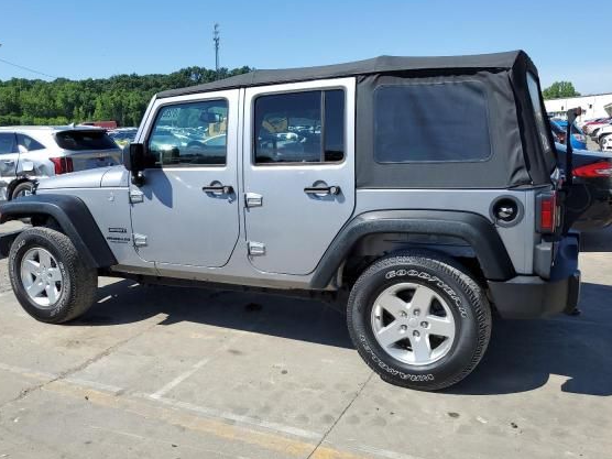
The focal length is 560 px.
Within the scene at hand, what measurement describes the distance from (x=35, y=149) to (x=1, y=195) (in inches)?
45.6

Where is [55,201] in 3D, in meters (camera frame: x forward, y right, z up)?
(4.74, -2.12, 0.23)

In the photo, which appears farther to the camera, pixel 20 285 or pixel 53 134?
pixel 53 134

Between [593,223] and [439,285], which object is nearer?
[439,285]

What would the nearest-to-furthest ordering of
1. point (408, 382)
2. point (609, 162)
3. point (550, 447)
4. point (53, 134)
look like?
point (550, 447)
point (408, 382)
point (609, 162)
point (53, 134)

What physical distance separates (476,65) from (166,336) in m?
3.12

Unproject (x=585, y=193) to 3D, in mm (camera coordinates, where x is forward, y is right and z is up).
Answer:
(6589, 3276, 427)

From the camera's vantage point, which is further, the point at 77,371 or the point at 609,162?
the point at 609,162

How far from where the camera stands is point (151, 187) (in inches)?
173

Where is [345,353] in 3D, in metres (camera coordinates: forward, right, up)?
(4.20, 0.29, -0.93)

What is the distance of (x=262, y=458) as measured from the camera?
289 centimetres

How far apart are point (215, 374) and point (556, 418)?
2176 millimetres

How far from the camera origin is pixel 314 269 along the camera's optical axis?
12.6 feet

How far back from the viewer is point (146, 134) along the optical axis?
14.5 feet

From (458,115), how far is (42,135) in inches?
334

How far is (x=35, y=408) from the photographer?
3.44m

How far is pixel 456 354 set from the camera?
11.1 ft

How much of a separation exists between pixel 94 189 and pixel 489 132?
10.5 ft

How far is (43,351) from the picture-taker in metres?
4.33

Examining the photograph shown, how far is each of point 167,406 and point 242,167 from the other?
1.68 m

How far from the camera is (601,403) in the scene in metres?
3.39

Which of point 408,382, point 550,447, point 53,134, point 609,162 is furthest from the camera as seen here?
point 53,134

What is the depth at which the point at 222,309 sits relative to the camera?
525 centimetres
